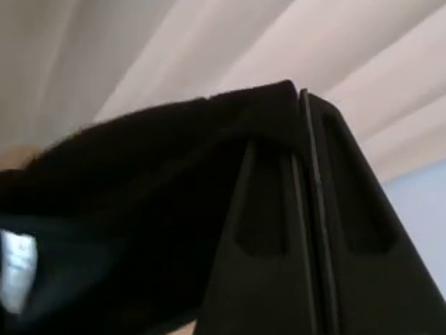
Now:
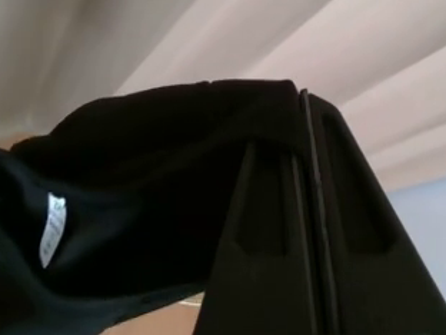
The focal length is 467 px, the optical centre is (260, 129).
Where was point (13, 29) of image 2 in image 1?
[15, 36]
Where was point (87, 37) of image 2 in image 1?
[84, 43]
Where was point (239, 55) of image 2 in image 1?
[225, 50]
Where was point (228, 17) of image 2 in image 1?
[212, 14]
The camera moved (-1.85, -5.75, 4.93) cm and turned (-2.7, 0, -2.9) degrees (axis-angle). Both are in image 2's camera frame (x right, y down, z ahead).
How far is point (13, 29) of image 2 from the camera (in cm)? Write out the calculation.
Match in image 1: (15, 36)
Lens distortion: small
Corrected for the turn = (15, 36) rotated by (2.7, 0, 2.9) degrees = (18, 0)
Parallax in y = 0 − 29 = -29 px
Pixels from centre = 0 − 129 = -129 px
Depth = (focal length × move down − pixels from centre × move ahead) ÷ parallax = (467 × (-5.75) − (-129) × 4.93) ÷ (-29) = (-2685.25 − (-635.97)) ÷ (-29) = -2049.28 ÷ (-29) = 70.7 cm
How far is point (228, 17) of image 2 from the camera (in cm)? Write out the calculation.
Match in image 1: (212, 14)
Lens distortion: small
Corrected for the turn = (212, 14) rotated by (2.7, 0, 2.9) degrees = (218, -12)
Parallax in y = -12 − 17 = -29 px
Pixels from centre = -12 − 129 = -141 px
Depth = (focal length × move down − pixels from centre × move ahead) ÷ parallax = (467 × (-5.75) − (-141) × 4.93) ÷ (-29) = (-2685.25 − (-695.13)) ÷ (-29) = -1990.12 ÷ (-29) = 68.6 cm
